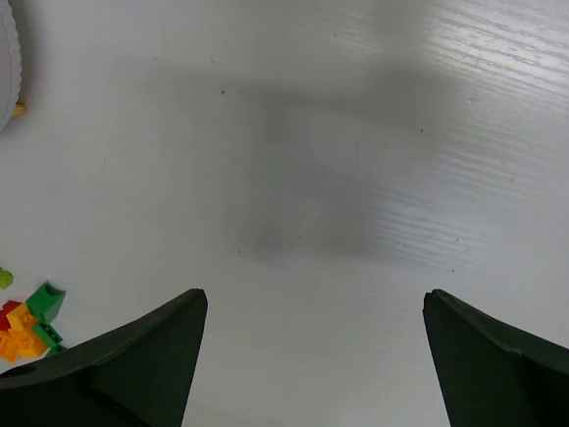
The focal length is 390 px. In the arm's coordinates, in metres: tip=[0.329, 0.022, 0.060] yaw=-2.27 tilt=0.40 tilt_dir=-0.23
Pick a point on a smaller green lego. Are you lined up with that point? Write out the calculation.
Smaller green lego: at (5, 275)
Spot straight below the gripper: (341, 213)
Offset right in the image ≈ -0.252 m
Offset up in the image ≈ -0.071 m
Image right, in the arm's axes = (cos(yaw), sin(yaw)) = (cos(-2.27), sin(-2.27)) = (-0.644, -0.765)
Image up, in the arm's axes = (-sin(yaw), cos(yaw)) = (0.765, -0.644)
Move = offset right × image right + offset up × image up = -0.252 × (-0.644, -0.765) + (-0.071) × (0.765, -0.644) = (0.108, 0.239) m
Target = tip + move = (0.329, 0.022) + (0.108, 0.239) = (0.437, 0.261) m
Length of the move = √(0.108² + 0.239²) = 0.262 m
Lined up (within 0.02 m)? 0.262 ≥ 0.02, so no
